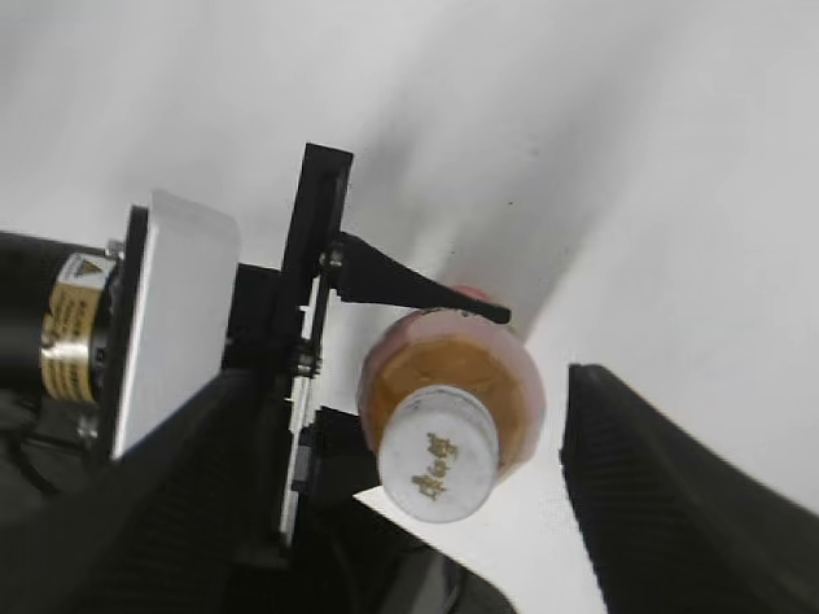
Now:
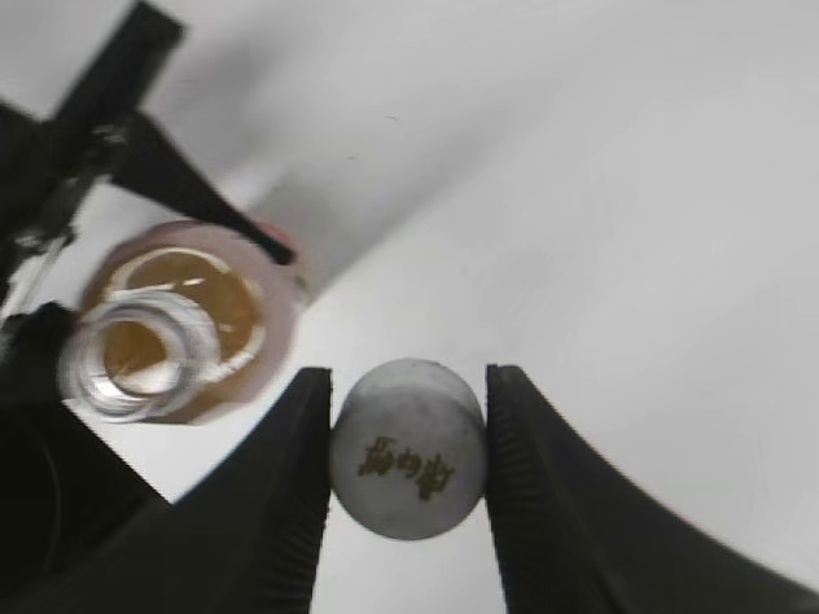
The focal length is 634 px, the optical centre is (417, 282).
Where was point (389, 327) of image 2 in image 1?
[595, 352]
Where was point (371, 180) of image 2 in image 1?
[536, 218]
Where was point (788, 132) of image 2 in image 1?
out of view
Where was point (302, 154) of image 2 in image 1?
[466, 215]
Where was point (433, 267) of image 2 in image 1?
[621, 282]
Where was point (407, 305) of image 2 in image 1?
[606, 326]
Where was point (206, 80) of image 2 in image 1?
[366, 179]
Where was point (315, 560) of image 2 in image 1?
on the gripper
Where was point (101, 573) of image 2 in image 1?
on the gripper
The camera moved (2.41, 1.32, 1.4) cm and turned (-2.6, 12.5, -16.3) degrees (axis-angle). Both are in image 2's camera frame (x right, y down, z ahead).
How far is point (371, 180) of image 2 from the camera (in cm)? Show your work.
Same point in image 1: (536, 218)
Lens distortion: small
Corrected for the turn = (536, 218) rotated by (2.6, -12.5, 16.3) degrees = (415, 207)
Parallax in x = 415 − 371 = 44 px
Pixels from centre = 415 − 417 = -2 px
Depth = (focal length × move right − pixels from centre × move ahead) ÷ parallax = (634 × 2.41 − (-2) × 1.4) ÷ 44 = (1527.94 − (-2.8)) ÷ 44 = 1530.74 ÷ 44 = 34.8 cm
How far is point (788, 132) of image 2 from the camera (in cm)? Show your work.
Same point in image 1: out of view, so can't triangulate
Depth by eye ≈ 37.7 cm
